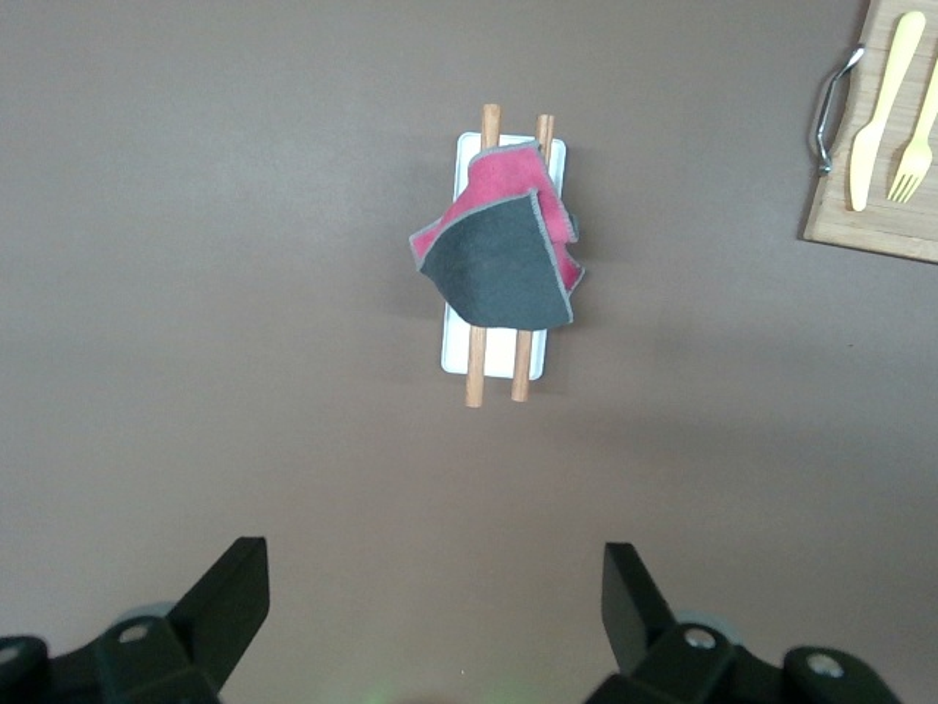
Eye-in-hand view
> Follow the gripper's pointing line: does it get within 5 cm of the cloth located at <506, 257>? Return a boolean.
false
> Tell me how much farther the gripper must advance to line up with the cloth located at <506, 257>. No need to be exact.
11 in more.
